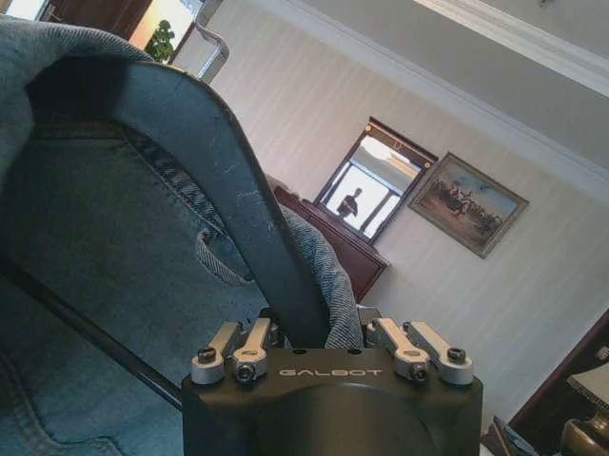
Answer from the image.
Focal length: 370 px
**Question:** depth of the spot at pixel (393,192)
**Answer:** The camera is separated from the spot at pixel (393,192) by 3483 mm.

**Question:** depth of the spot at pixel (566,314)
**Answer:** The camera is separated from the spot at pixel (566,314) by 3076 mm.

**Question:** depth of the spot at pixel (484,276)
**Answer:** The camera is separated from the spot at pixel (484,276) by 3262 mm.

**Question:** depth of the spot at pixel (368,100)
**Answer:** The camera is separated from the spot at pixel (368,100) by 3602 mm.

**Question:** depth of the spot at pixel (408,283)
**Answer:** The camera is separated from the spot at pixel (408,283) by 3442 mm.

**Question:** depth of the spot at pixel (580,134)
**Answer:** The camera is separated from the spot at pixel (580,134) by 2733 mm.

